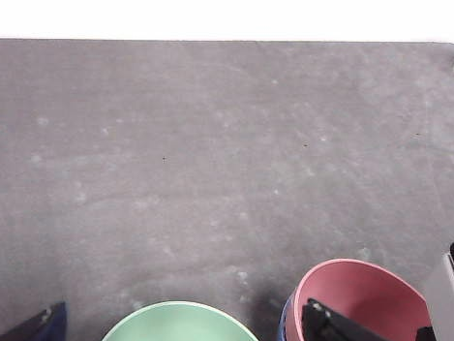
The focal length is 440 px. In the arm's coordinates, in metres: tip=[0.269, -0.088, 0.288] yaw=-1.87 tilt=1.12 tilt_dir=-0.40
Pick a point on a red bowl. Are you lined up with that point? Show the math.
Red bowl: pixel (362, 298)
Spot straight below the gripper: below the image
Offset right in the image ~ 0.209 m
Offset up in the image ~ 0.163 m
Image right, in the arm's axes = (cos(yaw), sin(yaw)) = (cos(-1.87), sin(-1.87)) = (-0.295, -0.956)
Image up, in the arm's axes = (-sin(yaw), cos(yaw)) = (0.956, -0.295)
Move = offset right * image right + offset up * image up = 0.209 * (-0.295, -0.956) + 0.163 * (0.956, -0.295) = (0.094, -0.248) m
Goal = tip + move = (0.269, -0.088) + (0.094, -0.248) = (0.363, -0.336) m
Distance to move = sqrt(0.094**2 + (-0.248)**2) = 0.265 m
Lined up (within 0.02 m)? 0.265 >= 0.02, so no
